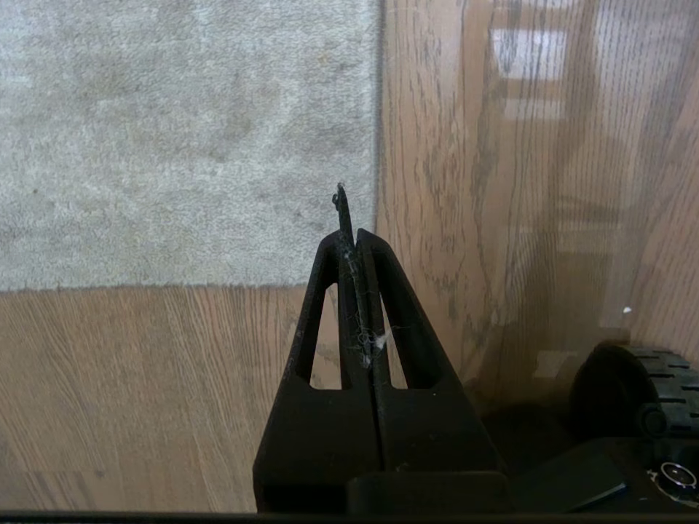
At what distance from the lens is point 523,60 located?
432mm

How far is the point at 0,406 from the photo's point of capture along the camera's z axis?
0.578 m

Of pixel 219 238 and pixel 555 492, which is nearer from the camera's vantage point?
pixel 555 492

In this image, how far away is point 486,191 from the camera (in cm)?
48.1

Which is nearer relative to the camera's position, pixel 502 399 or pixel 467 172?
pixel 467 172

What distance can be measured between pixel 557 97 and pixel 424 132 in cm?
12.3

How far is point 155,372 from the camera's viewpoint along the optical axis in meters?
0.556

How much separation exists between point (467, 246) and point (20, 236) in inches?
18.56

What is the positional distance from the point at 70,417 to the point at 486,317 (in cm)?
53.8

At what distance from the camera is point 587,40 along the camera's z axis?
0.429 metres

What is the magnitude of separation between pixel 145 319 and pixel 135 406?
0.447 feet

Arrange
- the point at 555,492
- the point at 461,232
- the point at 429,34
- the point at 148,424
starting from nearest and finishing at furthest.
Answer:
the point at 555,492, the point at 429,34, the point at 461,232, the point at 148,424

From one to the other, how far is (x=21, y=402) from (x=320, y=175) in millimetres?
496

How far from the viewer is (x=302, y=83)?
41.7cm

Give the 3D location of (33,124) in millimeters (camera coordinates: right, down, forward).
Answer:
(-300, -131, 424)

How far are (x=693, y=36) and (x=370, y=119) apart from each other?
11.28 inches

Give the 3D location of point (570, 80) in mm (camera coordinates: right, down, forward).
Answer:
(198, -164, 442)

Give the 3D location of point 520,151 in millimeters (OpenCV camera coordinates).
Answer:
(162, -106, 466)

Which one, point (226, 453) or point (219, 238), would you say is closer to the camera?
point (219, 238)

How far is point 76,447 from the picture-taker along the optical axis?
1.989 ft

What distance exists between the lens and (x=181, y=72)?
0.411 m

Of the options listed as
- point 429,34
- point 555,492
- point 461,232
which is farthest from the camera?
point 461,232

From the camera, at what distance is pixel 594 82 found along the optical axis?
1.455ft
